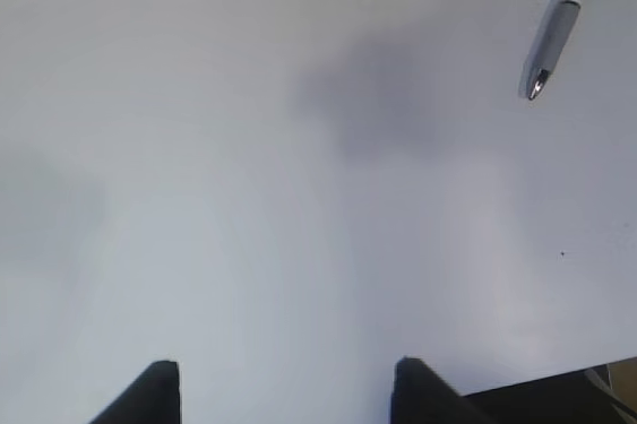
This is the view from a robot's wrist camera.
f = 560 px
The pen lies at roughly 12 inches from the camera.
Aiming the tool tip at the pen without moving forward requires 6 inches to the right and 3 inches up.
